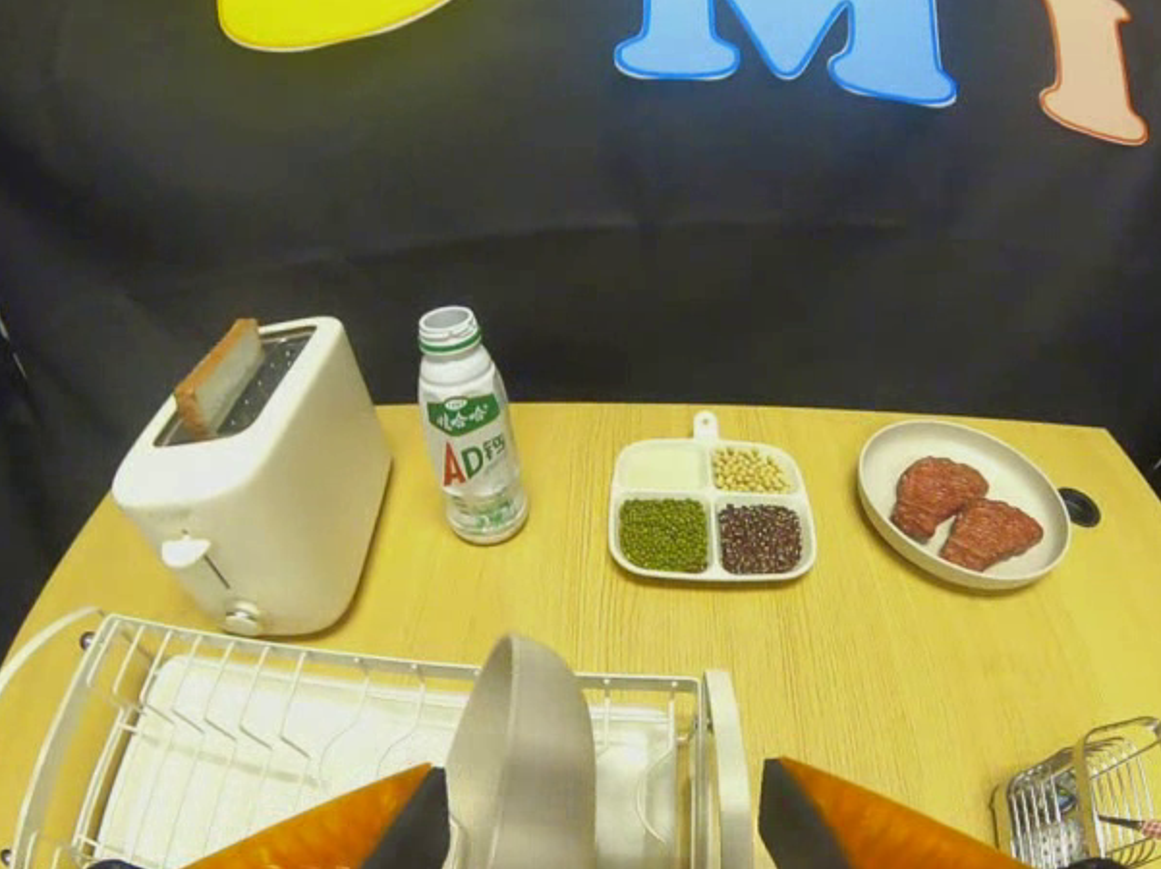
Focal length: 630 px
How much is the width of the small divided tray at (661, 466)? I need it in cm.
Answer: 16.3
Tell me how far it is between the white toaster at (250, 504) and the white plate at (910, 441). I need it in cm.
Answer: 56.0
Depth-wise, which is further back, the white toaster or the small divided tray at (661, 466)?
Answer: small divided tray
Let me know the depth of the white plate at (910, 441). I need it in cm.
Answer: 56.4
